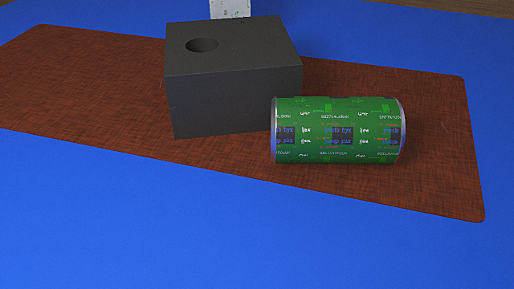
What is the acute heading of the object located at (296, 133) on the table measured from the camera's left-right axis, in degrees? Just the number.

2

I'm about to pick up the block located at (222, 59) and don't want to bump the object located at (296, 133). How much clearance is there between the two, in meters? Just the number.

0.010

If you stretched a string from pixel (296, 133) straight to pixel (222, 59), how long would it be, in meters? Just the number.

0.117

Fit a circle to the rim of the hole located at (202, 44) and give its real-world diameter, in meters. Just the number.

0.037

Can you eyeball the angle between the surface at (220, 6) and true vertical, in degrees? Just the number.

0

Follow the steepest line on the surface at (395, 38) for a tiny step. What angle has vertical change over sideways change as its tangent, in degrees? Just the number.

0

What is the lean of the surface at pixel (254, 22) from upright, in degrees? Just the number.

90

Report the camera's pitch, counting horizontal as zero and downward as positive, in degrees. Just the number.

39

